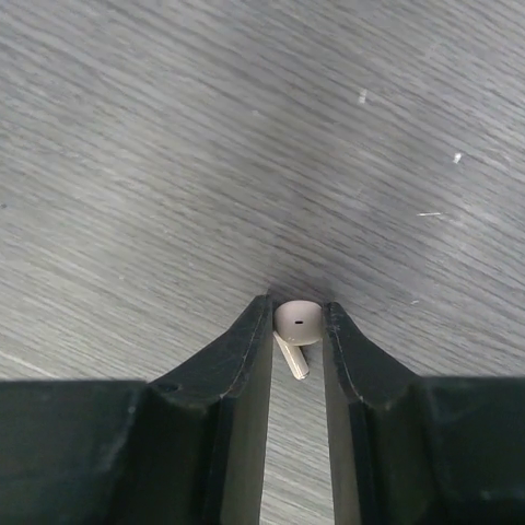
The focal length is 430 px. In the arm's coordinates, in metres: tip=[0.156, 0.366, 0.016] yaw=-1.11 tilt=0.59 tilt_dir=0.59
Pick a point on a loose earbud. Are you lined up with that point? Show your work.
Loose earbud: pixel (299, 319)
Where the gripper would land: (296, 313)
Gap right in the picture ≈ 0.001 m
Gap up in the picture ≈ 0.000 m
Picture right, in the arm's axes = (cos(yaw), sin(yaw)) = (cos(-1.11), sin(-1.11)) = (0.445, -0.896)
Picture up, in the arm's axes = (-sin(yaw), cos(yaw)) = (0.896, 0.445)
Move = gap right · picture right + gap up · picture up = 0.001 · (0.445, -0.896) + 0.000 · (0.896, 0.445) = (0.000, -0.001) m
New position = tip + move = (0.156, 0.366) + (0.000, -0.001) = (0.156, 0.365) m
Distance to move = √(0.000² + (-0.001)²) = 0.001 m
Lined up (within 0.02 m)? 0.001 < 0.02, so yes
